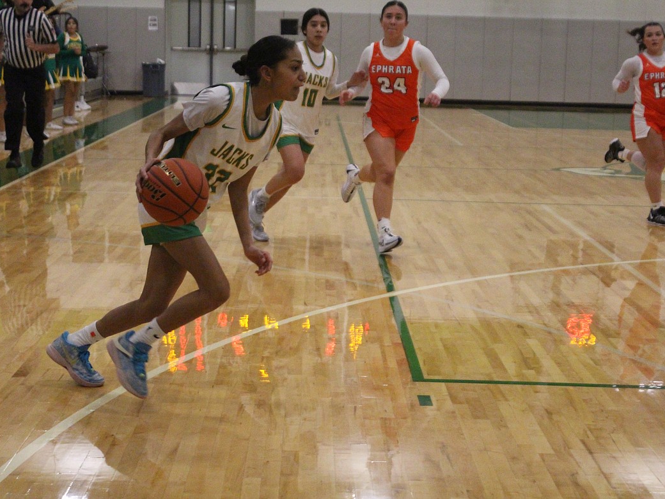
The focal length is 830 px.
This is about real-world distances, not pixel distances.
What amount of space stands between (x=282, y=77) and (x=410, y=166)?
6983 mm

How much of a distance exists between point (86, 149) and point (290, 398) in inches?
305

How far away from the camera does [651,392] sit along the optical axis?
348 cm

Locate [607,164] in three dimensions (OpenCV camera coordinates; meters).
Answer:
(3.49, -1.08, 10.52)

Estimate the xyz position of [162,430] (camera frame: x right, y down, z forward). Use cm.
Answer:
(-62, 66, 301)

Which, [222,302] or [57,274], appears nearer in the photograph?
[222,302]

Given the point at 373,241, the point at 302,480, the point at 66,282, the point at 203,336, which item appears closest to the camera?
the point at 302,480

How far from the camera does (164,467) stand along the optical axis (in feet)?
8.97

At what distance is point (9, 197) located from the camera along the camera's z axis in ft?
23.1

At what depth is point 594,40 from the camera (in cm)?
1949

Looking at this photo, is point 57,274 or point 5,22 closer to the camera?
point 57,274

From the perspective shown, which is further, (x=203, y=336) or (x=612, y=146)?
(x=612, y=146)

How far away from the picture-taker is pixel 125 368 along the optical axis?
10.4 feet

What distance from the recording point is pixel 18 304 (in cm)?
434

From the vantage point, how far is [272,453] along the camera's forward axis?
2852 millimetres

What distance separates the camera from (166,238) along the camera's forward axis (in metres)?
2.97

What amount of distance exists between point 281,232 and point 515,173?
13.9 feet

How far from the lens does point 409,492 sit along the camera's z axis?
103 inches

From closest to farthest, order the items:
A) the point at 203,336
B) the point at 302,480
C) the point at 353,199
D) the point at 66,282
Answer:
the point at 302,480
the point at 203,336
the point at 66,282
the point at 353,199

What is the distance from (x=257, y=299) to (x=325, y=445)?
1.79m

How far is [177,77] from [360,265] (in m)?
15.7

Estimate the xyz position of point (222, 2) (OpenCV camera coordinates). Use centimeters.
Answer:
(-260, -580, 1950)

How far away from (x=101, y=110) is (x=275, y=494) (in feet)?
46.1
